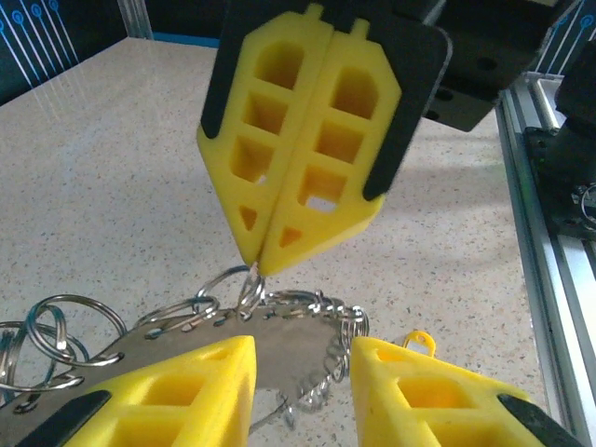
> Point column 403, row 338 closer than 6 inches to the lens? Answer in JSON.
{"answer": false}
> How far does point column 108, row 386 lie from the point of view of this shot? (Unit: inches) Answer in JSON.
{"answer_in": 2.6}
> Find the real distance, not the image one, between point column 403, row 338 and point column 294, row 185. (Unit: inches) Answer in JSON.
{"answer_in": 9.1}
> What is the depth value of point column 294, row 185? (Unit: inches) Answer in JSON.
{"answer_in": 3.5}
